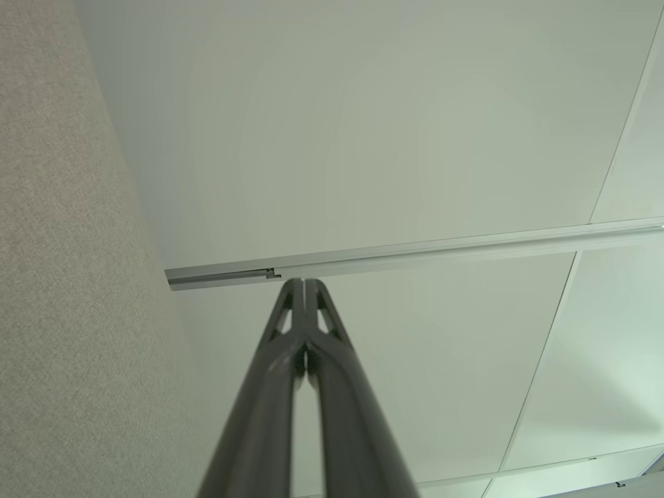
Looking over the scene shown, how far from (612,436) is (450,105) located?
4.314 ft

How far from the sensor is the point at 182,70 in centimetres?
55.9

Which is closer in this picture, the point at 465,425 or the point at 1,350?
the point at 1,350

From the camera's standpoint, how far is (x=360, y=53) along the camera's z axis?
0.576 meters

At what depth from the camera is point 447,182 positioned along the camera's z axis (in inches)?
27.01

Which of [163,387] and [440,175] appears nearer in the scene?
[163,387]

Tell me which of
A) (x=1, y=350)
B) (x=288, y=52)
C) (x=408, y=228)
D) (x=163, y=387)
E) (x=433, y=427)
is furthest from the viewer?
(x=433, y=427)

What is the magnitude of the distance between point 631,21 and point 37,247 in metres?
0.865

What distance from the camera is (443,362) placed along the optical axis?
0.918 meters

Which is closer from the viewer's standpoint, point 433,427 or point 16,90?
point 16,90

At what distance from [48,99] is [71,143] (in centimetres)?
3.4

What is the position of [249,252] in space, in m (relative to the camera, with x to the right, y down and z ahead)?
(-0.182, 0.008, 0.742)

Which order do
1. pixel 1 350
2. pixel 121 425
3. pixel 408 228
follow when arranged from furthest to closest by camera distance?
pixel 408 228 > pixel 121 425 > pixel 1 350

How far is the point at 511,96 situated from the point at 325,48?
13.16 inches

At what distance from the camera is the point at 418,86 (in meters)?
0.604

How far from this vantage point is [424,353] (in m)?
0.896

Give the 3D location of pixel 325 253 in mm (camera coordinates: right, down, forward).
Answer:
(-15, 9, 747)

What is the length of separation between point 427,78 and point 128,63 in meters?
0.499

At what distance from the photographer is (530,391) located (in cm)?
101.2

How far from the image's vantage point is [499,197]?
70.3 cm

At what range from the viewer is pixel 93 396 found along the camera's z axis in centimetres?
23.2

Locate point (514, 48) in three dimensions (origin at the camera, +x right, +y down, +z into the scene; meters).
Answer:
(0.302, -0.332, 0.583)

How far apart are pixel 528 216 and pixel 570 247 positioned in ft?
0.478
